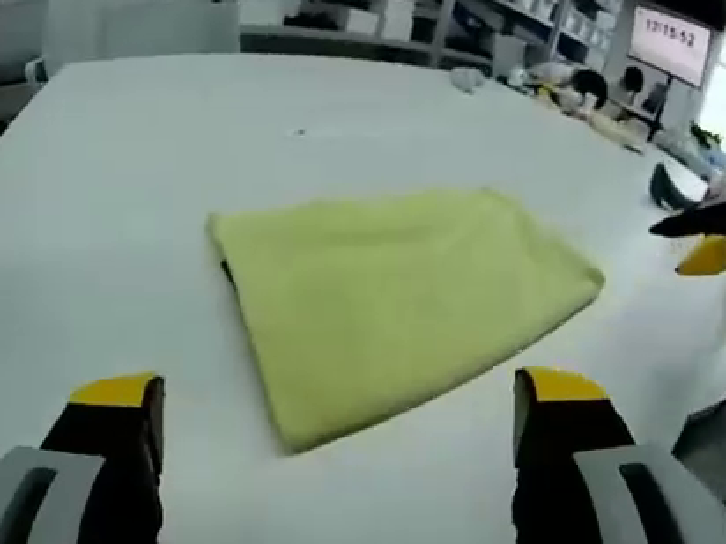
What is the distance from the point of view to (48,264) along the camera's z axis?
9.12 inches

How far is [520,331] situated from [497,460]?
0.407ft

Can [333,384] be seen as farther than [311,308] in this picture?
No

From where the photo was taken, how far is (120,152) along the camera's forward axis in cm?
38.1

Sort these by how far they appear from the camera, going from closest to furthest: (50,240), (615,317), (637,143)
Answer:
(50,240), (615,317), (637,143)

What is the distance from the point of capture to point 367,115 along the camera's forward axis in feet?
2.076

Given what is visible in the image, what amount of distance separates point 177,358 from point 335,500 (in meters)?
0.132

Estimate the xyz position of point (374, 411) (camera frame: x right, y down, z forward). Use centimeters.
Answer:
(0.8, 8.8, 22.5)

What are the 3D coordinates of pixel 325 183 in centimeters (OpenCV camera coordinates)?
(-4.3, -10.0, 41.8)

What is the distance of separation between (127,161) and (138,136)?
7.4cm

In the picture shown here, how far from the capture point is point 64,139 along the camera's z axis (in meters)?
0.372

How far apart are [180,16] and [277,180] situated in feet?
2.810

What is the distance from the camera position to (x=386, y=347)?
26.5 centimetres

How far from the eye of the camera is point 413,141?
1.886 feet

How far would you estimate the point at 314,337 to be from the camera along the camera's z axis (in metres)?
0.258

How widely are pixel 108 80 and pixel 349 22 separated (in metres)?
1.955

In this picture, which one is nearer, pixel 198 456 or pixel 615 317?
pixel 198 456

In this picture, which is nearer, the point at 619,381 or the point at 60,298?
the point at 60,298

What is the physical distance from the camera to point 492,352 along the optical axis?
0.279m

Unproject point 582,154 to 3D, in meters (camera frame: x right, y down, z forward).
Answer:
(0.570, -0.275, 0.806)

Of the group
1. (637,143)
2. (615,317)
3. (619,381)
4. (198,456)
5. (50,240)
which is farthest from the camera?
(637,143)

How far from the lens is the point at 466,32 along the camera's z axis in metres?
3.023

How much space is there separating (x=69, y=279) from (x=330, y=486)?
0.801 ft
